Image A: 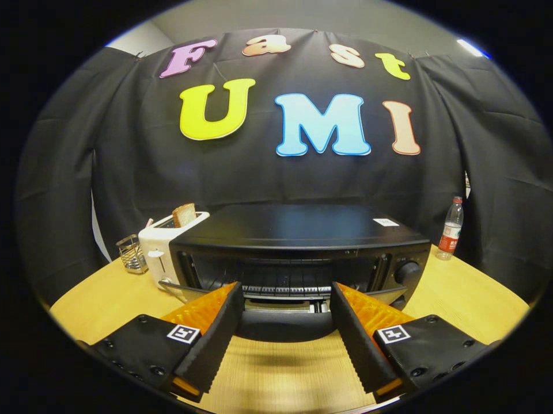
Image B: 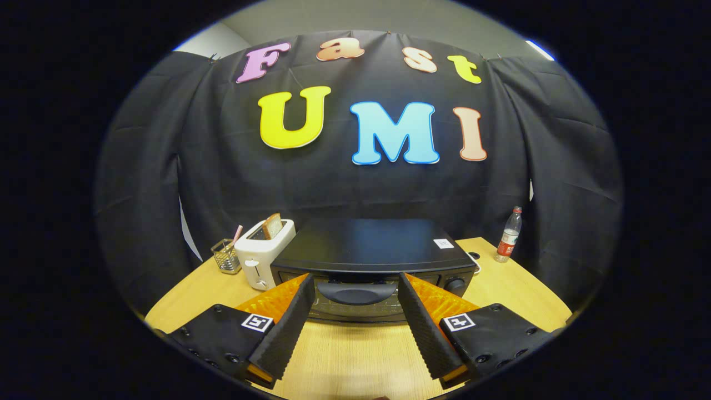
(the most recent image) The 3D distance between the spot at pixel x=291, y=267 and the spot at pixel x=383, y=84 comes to 32.7 in.
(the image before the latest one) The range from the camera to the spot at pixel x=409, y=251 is 6.5 in.
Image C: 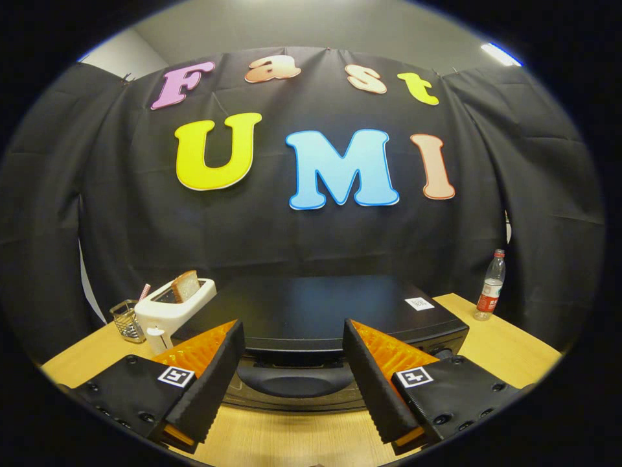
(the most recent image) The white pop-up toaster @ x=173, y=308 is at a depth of 10.6 in.
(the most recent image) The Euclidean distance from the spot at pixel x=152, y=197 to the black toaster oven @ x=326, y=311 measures 26.4 in.
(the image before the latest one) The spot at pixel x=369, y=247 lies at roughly 11.0 in from the camera.
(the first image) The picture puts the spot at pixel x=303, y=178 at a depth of 24.3 in.
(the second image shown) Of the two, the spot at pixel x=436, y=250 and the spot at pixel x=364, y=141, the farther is the spot at pixel x=364, y=141.
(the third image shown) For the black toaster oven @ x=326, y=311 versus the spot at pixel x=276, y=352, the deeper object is the black toaster oven @ x=326, y=311.
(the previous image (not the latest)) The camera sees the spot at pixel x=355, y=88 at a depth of 24.3 in.
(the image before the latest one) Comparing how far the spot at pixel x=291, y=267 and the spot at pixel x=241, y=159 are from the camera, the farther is the spot at pixel x=241, y=159.
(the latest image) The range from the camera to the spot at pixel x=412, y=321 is 7.4 in.
